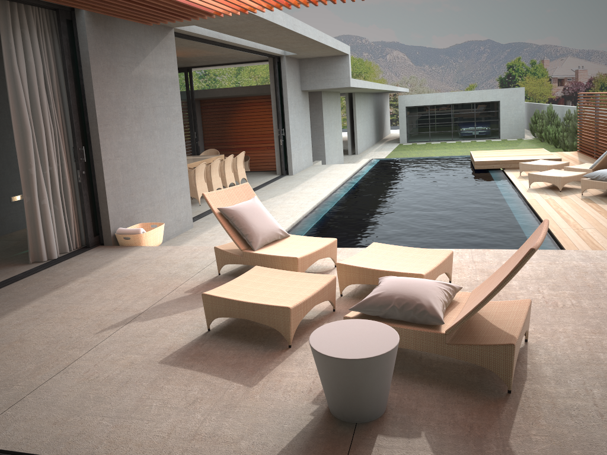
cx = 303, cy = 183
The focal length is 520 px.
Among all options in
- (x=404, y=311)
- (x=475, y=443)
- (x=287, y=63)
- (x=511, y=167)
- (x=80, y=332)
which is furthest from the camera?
(x=287, y=63)

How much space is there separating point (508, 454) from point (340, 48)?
40.9 feet

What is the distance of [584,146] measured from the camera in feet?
50.3

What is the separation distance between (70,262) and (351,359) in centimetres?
459

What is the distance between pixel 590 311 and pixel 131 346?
10.9 ft

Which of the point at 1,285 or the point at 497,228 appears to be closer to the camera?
the point at 1,285

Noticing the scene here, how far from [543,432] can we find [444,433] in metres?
0.47

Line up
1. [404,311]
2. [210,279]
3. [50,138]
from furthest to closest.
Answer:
[50,138], [210,279], [404,311]

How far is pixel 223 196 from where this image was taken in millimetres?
5342

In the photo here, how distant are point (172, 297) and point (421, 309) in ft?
8.10

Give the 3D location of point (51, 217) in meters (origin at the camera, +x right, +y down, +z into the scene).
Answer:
(-2.97, 0.40, 6.19)

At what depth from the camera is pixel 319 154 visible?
18620 mm

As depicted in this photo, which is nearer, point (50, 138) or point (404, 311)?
point (404, 311)

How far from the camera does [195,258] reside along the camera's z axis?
5895 mm

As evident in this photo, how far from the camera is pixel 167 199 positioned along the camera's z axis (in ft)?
26.4

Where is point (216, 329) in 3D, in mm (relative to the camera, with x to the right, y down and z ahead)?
(-652, 1097, 3931)

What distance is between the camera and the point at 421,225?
314 inches

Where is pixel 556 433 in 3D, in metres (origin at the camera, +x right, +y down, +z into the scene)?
(1.21, 1.19, 2.49)

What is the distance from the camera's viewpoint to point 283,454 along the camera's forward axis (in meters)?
2.47

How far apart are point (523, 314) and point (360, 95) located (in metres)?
23.8

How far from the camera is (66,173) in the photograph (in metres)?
6.41

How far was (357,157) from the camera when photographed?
78.2 feet

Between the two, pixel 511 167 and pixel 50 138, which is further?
pixel 511 167
